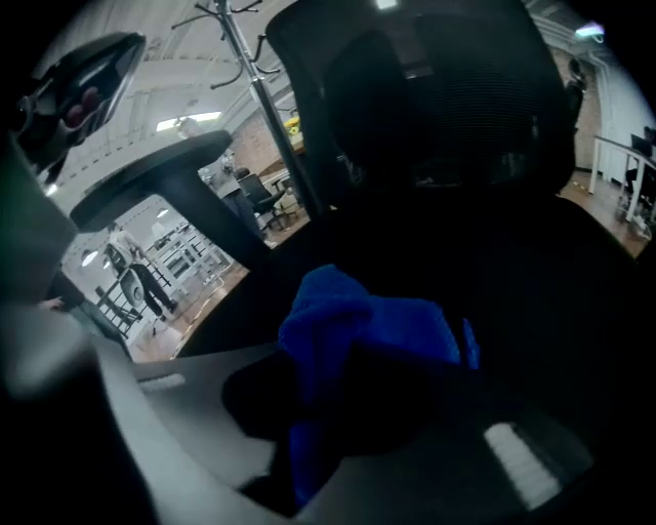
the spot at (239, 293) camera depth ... 8in
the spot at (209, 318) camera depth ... 7in
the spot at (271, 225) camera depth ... 97in
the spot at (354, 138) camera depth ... 8in
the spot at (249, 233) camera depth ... 10in
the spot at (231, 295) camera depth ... 8in
